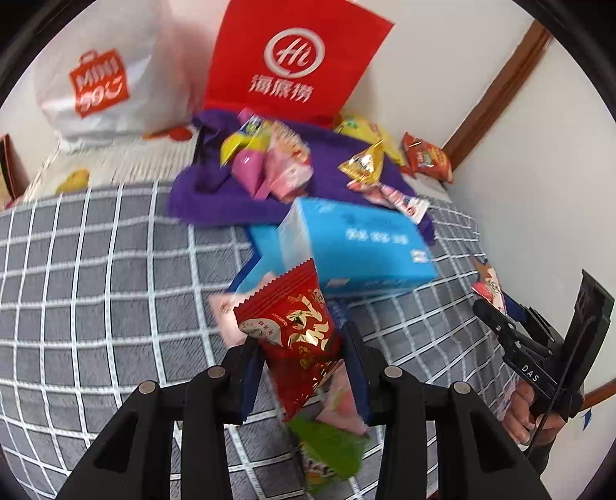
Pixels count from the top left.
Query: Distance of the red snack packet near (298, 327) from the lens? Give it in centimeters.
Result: ~9.9cm
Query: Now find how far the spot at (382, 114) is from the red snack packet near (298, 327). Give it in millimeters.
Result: ~581mm
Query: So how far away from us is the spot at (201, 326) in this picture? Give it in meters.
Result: ~0.176m
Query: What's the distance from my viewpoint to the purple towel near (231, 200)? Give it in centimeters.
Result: ~20.4cm
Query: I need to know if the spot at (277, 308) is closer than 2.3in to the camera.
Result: No
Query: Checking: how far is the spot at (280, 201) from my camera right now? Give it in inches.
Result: ~8.9in
